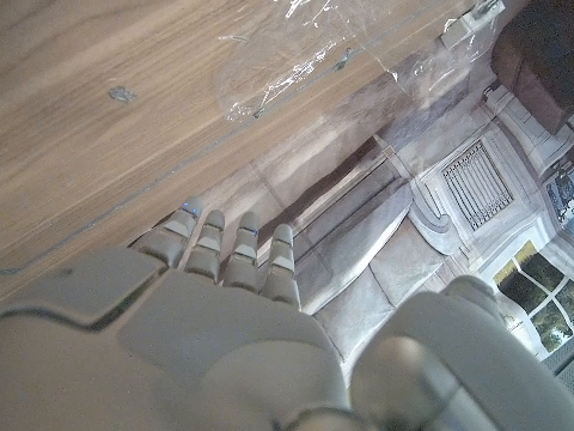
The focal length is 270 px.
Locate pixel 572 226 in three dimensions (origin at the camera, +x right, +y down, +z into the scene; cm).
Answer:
(80.9, 3.2, 84.3)

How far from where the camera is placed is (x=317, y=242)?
0.69 metres

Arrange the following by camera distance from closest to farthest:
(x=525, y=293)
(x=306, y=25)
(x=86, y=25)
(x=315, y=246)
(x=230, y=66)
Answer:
(x=86, y=25)
(x=230, y=66)
(x=306, y=25)
(x=315, y=246)
(x=525, y=293)

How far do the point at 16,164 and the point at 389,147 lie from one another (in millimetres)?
739

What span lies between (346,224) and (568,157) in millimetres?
687

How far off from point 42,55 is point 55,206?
0.639 feet

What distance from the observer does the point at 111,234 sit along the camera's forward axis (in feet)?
1.55

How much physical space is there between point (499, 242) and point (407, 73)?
0.50m

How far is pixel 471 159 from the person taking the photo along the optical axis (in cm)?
77.8

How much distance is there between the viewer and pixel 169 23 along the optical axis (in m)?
0.17

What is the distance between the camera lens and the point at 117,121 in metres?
0.22

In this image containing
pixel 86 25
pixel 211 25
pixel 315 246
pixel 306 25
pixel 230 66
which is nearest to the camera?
pixel 86 25

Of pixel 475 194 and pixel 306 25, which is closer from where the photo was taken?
pixel 306 25

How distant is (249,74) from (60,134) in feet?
0.63

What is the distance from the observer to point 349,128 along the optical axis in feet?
2.44

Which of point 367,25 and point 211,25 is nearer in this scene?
point 211,25

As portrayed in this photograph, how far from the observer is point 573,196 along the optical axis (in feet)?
2.75

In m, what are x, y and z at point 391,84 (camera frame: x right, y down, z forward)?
(0.285, -0.335, 0.781)

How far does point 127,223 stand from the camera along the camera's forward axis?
18.74 inches

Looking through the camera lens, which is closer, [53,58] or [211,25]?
[53,58]

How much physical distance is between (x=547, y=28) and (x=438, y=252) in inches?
28.77

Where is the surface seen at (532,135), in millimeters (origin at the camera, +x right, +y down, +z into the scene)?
(690, -206, 832)

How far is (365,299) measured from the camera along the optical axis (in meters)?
0.70
